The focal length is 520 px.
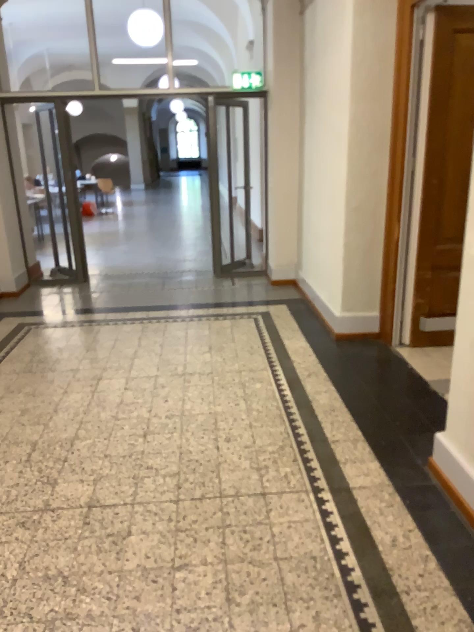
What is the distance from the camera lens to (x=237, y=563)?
2020 millimetres

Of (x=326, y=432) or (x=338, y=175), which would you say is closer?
(x=326, y=432)

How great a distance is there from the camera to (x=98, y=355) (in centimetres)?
411

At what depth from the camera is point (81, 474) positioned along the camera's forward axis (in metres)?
2.60

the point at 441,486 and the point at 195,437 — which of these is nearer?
the point at 441,486

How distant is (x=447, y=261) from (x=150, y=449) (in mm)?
2601

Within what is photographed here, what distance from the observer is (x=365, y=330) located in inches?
168

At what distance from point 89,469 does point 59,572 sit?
0.68m

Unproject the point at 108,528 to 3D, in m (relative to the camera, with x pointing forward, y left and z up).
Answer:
(2.22, 0.55, -0.94)

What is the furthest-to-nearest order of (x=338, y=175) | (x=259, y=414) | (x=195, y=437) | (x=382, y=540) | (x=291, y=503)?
1. (x=338, y=175)
2. (x=259, y=414)
3. (x=195, y=437)
4. (x=291, y=503)
5. (x=382, y=540)

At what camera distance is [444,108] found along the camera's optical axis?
358 cm

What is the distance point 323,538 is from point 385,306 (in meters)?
2.34

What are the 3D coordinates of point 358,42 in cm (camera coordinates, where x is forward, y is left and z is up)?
(368, -87, 190)

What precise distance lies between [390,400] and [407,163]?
1.72m

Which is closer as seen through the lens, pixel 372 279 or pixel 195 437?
pixel 195 437

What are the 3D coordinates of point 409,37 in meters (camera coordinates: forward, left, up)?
(3.54, -1.18, 1.85)

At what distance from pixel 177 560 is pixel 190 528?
0.59ft

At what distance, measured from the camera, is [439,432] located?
2.70m

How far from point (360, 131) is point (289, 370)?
6.06 feet

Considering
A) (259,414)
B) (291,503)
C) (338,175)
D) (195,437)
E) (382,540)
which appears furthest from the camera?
(338,175)

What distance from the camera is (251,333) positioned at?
447 centimetres

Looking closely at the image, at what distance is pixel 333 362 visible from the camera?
3842 millimetres

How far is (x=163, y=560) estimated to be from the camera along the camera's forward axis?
6.69ft
